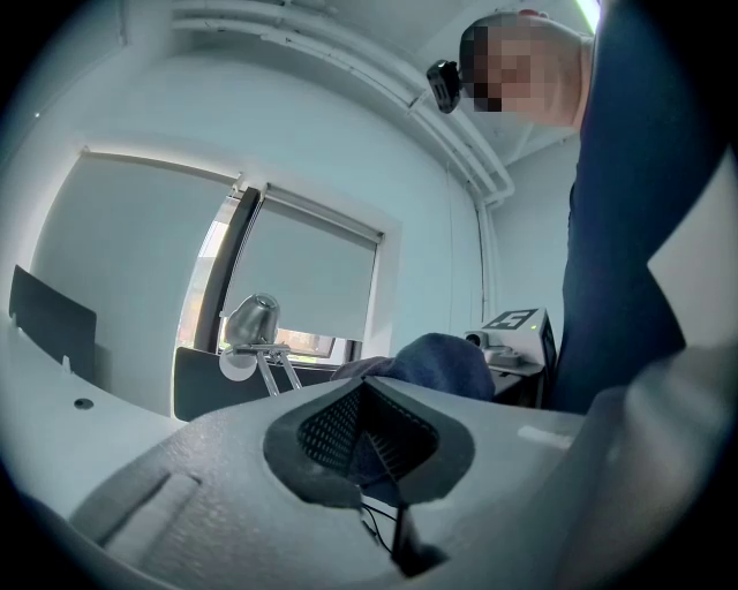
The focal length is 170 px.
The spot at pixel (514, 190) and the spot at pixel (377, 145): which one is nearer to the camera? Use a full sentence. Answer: Comparing how far the spot at pixel (514, 190) and the spot at pixel (377, 145) are from the camera, the nearer is the spot at pixel (377, 145).
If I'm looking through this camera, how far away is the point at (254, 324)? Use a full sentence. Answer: Relative to the camera, the point at (254, 324) sits at a depth of 15.5cm.
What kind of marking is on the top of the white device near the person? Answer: It has a black-and-white blocky square marker on it.
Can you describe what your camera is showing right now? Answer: I see a fisheye view of a pale room with window blinds, a silver desk lamp, a dark bundled item and a person leaning in on the right, with my gripper in the foreground.
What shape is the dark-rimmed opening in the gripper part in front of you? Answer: Roughly a teardrop or spade shape.
